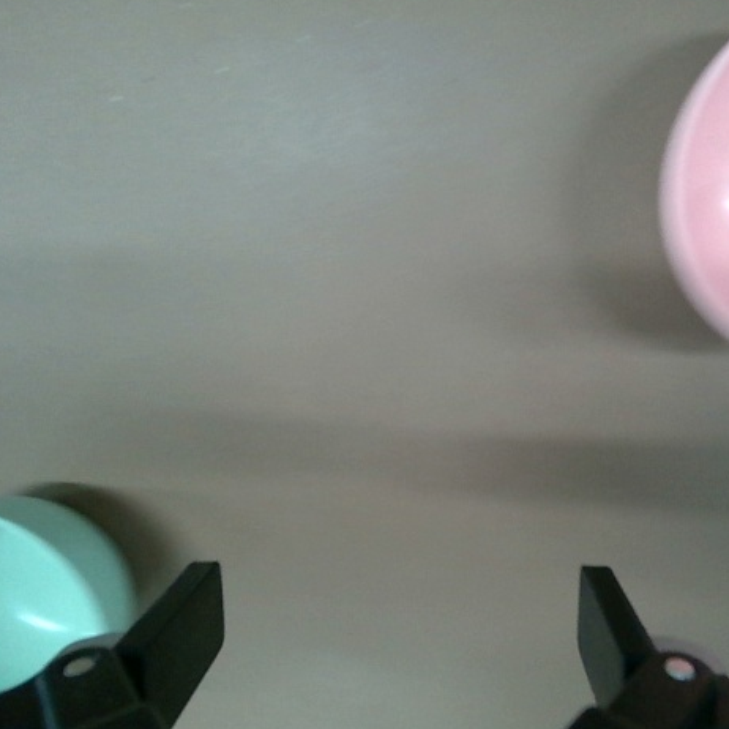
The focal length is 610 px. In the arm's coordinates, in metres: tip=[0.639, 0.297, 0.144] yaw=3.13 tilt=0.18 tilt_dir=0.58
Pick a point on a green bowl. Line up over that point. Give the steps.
Green bowl: pixel (35, 583)
Going straight down, the gripper lands at: (467, 413)
Offset right in the image ≈ -0.255 m
Offset up in the image ≈ -0.111 m
Image right, in the arm's axes = (cos(yaw), sin(yaw)) = (cos(3.13), sin(3.13)) = (-1.000, 0.012)
Image up, in the arm's axes = (-sin(yaw), cos(yaw)) = (-0.012, -1.000)
Move = offset right × image right + offset up × image up = -0.255 × (-1.000, 0.012) + (-0.111) × (-0.012, -1.000) = (0.256, 0.108) m
Target = tip + move = (0.639, 0.297) + (0.256, 0.108) = (0.895, 0.405) m
Length of the move = √(0.256² + 0.108²) = 0.278 m
Lined up to begin with (within 0.02 m)? 0.278 ≥ 0.02, so no
